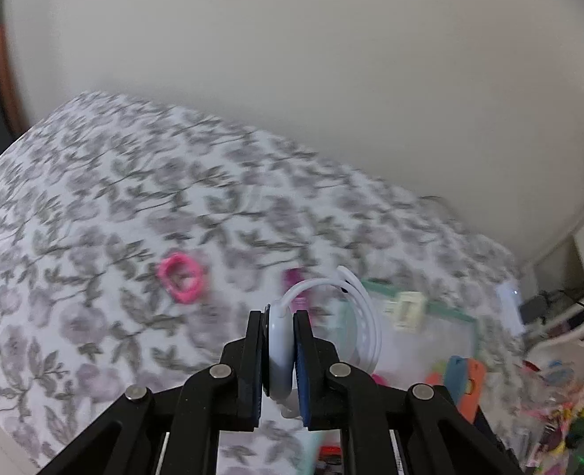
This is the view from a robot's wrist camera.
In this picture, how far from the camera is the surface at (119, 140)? roughly 44.6 cm
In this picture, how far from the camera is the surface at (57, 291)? roughly 26.0 cm
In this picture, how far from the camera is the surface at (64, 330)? roughly 23.7 cm
